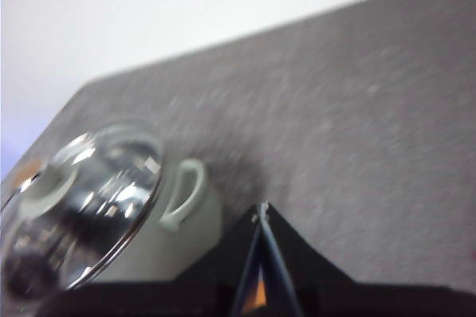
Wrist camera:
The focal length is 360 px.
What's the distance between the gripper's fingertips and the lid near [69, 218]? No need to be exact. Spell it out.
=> Thirty-nine centimetres
